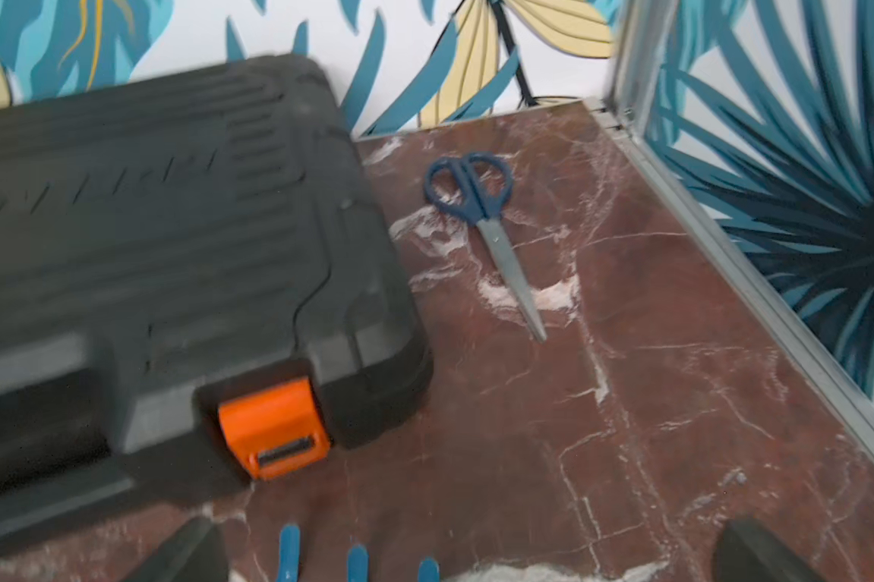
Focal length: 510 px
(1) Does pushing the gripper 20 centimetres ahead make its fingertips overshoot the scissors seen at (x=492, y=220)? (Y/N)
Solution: N
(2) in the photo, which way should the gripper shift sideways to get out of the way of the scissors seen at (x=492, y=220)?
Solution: left
